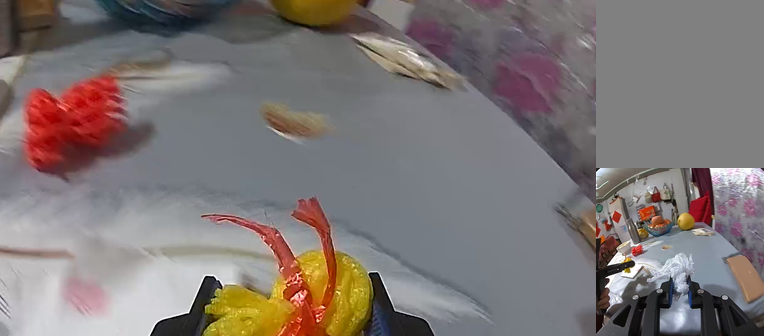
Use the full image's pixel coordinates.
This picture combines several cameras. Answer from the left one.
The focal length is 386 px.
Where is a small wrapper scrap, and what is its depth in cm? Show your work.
Location: (294, 119)
Opposite edges: (261, 116), (323, 131)
Apparent size = √((323 - 261)² + (131 - 116)²) = 64 px
Real size ≈ 5.2 cm
Depth = focal length × real size / apparent size = 386 × 5.2 / 64 = 31.4 cm
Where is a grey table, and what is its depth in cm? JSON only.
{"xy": [198, 176], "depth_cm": 24.2}
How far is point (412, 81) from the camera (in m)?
0.444
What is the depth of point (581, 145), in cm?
46.3
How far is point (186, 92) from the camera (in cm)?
30.8
